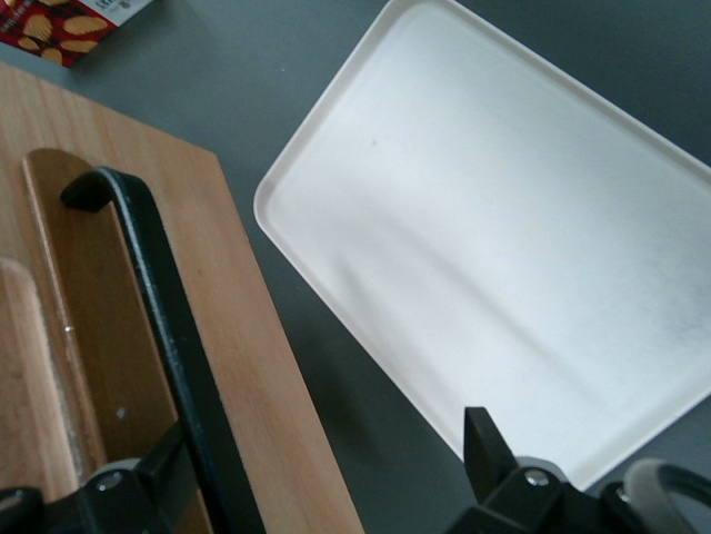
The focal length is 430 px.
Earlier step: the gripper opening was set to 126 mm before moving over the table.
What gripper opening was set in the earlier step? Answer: 126 mm
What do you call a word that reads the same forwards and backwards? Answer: A word that reads the same in both directions is called a palindrome.
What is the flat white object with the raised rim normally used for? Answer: Carrying or holding items
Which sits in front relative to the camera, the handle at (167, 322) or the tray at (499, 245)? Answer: The handle is closest.
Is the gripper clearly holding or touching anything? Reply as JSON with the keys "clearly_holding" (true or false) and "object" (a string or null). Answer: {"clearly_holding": false, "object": null}
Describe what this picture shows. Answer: A white tray lies on a dark grey surface beside a wooden object with a black handle, with part of a red package in the top left corner and black gripper parts along the bottom edge.
